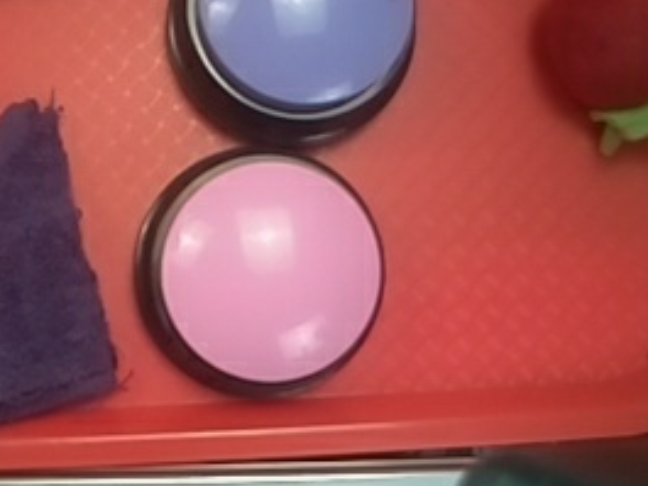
<question>Is a pink button visible? Return JSON.</question>
<answer>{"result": true}</answer>
<question>How far does the camera sit from the red tray at pixel <553, 355>? Give it in inches. A rough figure will do. Return JSON.</question>
<answer>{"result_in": 12}</answer>
<question>At which pixel can you see a red plush strawberry, and how far away, in inches? Return JSON.</question>
<answer>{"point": [617, 35], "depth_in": 11}</answer>
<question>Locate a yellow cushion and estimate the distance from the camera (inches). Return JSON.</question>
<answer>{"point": null, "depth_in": null}</answer>
